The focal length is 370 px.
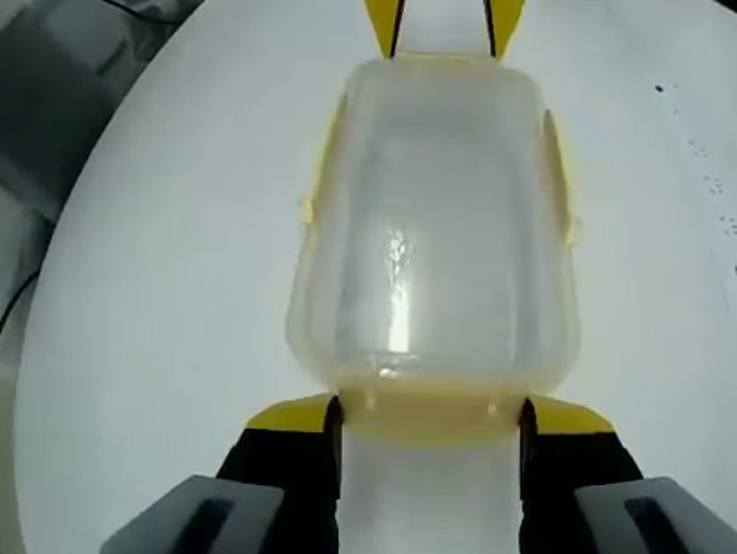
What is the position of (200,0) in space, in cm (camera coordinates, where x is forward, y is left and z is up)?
(42.2, 28.6, 41.3)

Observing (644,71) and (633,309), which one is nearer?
(633,309)

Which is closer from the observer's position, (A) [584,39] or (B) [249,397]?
(B) [249,397]

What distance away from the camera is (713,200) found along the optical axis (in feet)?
0.690

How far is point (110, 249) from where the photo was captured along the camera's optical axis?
0.245m

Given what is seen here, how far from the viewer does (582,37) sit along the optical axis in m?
0.300

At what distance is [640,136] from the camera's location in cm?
24.0

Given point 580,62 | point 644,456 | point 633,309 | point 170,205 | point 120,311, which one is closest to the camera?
point 644,456

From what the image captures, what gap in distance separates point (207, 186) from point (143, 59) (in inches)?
11.36

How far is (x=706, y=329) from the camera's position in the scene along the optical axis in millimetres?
176

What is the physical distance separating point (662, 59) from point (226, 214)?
498 millimetres

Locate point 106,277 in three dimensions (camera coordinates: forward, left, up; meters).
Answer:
(0.236, 0.203, -0.007)

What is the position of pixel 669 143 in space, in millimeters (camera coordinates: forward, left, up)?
(235, -264, 114)

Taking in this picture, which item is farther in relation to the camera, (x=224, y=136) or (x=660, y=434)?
(x=224, y=136)

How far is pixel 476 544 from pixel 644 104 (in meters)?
0.383

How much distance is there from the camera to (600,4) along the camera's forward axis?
33.7 centimetres

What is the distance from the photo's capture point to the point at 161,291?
227 millimetres

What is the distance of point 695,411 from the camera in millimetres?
158

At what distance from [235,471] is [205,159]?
0.255 metres

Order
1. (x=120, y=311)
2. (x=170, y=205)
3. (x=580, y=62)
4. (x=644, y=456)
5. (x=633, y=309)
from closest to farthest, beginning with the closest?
(x=644, y=456)
(x=633, y=309)
(x=120, y=311)
(x=170, y=205)
(x=580, y=62)

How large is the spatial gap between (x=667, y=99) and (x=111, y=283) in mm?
532

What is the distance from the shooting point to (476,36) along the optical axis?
0.303 metres

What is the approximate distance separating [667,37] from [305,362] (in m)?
0.582
